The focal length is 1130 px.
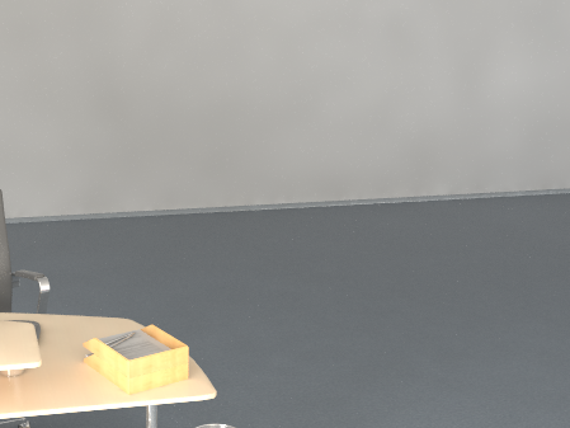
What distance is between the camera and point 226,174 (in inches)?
327

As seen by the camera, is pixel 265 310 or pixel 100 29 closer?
pixel 265 310

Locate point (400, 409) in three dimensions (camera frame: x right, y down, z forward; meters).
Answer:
(0.52, 0.89, 5.26)

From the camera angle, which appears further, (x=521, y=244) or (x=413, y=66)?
(x=413, y=66)

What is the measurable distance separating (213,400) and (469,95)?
4225mm

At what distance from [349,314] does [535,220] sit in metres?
2.49

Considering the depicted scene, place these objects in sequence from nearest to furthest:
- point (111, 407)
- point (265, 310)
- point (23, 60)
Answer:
point (111, 407) → point (265, 310) → point (23, 60)

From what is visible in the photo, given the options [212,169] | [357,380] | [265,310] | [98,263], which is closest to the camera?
[357,380]

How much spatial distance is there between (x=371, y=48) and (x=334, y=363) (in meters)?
3.31

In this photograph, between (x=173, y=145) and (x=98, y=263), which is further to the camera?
(x=173, y=145)

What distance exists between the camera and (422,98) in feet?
28.2

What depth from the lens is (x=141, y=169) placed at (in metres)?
8.09

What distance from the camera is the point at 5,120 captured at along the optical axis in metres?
7.71

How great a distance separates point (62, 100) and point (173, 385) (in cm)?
449

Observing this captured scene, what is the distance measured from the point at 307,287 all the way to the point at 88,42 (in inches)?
94.7

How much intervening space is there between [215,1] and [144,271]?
211cm

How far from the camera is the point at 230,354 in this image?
5789 mm

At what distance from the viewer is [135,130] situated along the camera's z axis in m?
8.00

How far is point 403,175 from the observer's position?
8.71m

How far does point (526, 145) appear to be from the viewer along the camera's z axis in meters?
8.95

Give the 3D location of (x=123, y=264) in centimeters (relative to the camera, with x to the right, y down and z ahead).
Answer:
(-102, 32, 710)

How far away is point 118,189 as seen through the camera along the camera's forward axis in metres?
8.08

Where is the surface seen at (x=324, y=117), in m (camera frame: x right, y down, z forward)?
(0.29, -0.72, 8.39)
